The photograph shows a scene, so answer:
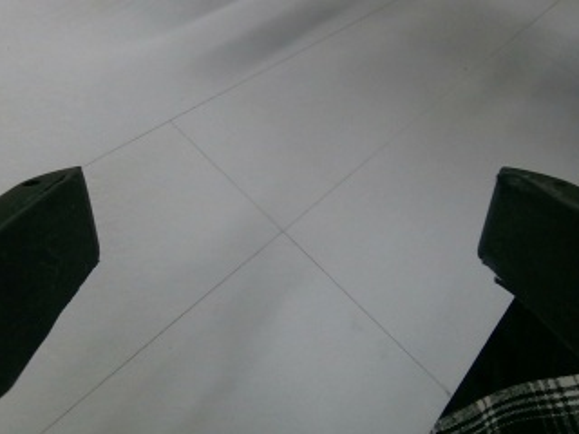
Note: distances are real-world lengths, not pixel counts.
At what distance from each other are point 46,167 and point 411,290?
0.20m

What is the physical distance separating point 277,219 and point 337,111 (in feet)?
0.31

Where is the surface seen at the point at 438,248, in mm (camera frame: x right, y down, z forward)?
(82, 17, 222)

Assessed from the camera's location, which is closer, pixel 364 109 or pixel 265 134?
pixel 265 134

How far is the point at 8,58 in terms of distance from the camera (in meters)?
0.22

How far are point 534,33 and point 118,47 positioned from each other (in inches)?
14.11

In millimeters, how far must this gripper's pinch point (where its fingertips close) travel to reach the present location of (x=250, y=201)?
102

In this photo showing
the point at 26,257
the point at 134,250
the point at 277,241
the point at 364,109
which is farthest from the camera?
the point at 364,109

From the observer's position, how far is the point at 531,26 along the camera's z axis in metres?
0.38

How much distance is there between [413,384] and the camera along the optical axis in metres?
0.18

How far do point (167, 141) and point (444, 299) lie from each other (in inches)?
6.67

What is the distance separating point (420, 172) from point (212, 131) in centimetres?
12.9

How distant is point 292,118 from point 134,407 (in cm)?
17.8

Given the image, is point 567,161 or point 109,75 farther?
point 567,161

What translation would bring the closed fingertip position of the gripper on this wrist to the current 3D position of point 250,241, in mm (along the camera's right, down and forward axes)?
(-16, 17, 88)

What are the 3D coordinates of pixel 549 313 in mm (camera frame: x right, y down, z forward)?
(49, 18, 78)

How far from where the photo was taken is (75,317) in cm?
15.7

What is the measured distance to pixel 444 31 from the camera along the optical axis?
1.107ft

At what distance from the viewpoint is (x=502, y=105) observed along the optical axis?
302 millimetres

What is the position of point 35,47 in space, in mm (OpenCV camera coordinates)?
(-154, -103, 226)

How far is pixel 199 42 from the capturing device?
10.30 inches

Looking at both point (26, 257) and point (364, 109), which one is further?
point (364, 109)

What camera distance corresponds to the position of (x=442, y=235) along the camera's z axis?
0.745 feet

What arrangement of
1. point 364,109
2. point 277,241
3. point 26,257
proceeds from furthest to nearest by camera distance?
point 364,109, point 277,241, point 26,257

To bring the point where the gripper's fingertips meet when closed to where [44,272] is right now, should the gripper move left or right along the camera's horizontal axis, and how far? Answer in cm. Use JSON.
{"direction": "left", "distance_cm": 4.2}

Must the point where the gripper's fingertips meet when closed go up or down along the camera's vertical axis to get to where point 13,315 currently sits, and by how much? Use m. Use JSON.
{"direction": "down", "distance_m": 0.021}

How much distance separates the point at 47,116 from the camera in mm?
204
